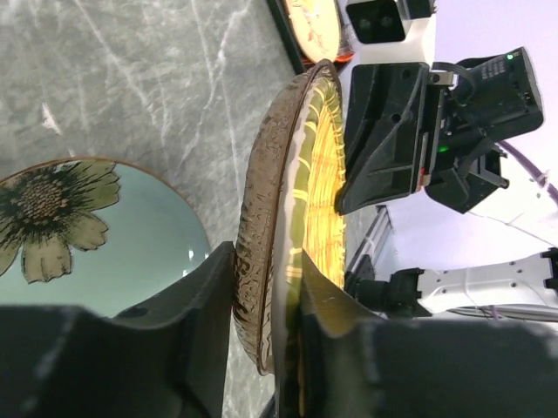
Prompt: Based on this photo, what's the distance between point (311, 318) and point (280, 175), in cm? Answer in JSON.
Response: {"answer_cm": 5.1}

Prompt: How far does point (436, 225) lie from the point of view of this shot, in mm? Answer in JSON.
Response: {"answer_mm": 871}

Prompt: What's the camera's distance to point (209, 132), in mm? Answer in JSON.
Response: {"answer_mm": 409}

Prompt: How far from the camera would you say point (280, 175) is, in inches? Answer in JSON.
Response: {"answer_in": 4.3}

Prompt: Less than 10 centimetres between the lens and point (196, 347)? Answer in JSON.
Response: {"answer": true}

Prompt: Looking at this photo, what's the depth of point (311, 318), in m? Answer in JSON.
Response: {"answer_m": 0.071}

